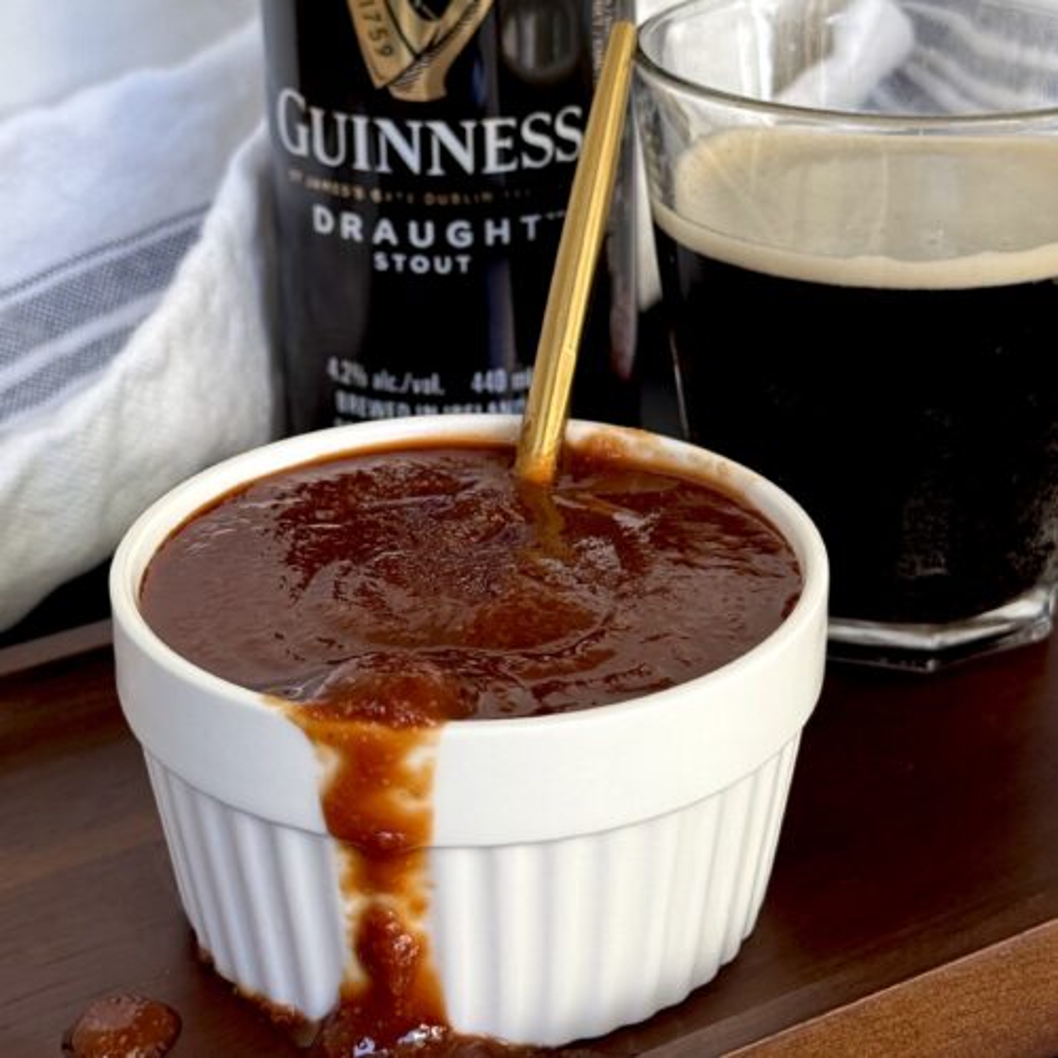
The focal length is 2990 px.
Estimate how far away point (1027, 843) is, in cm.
43.1
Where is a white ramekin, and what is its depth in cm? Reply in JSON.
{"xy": [517, 805], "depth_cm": 37.1}
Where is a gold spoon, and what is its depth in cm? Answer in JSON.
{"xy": [574, 267], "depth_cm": 43.9}
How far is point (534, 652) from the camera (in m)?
0.384
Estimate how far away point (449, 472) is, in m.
0.433
